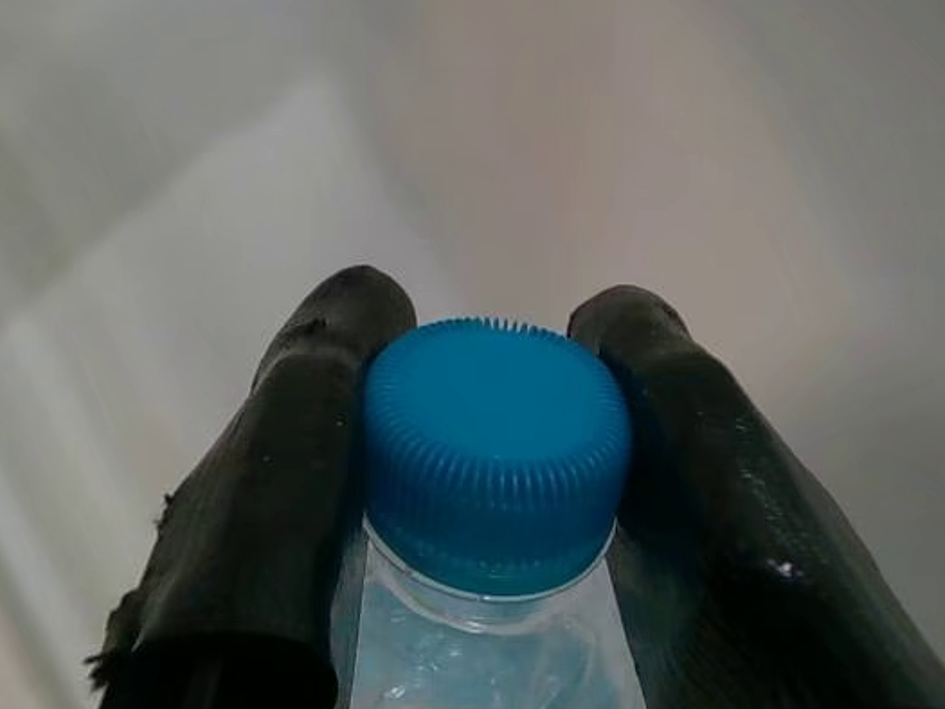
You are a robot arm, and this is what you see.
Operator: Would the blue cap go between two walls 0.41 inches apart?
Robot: No
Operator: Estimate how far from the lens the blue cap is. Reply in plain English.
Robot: Approximately 2.7 inches.
